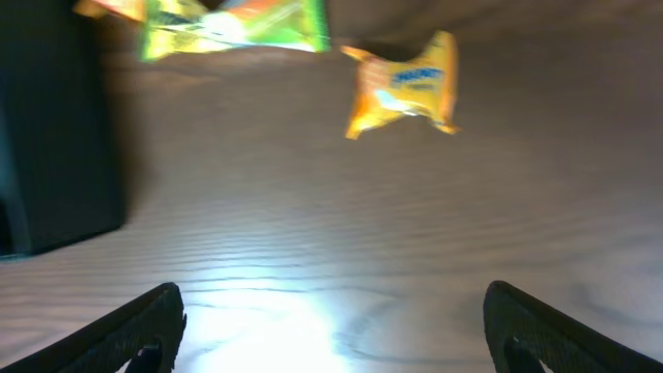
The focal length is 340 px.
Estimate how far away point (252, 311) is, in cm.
25.7
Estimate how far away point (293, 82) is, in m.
0.243
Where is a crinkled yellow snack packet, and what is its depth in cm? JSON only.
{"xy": [254, 22], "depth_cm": 21.4}
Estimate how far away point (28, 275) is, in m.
0.270
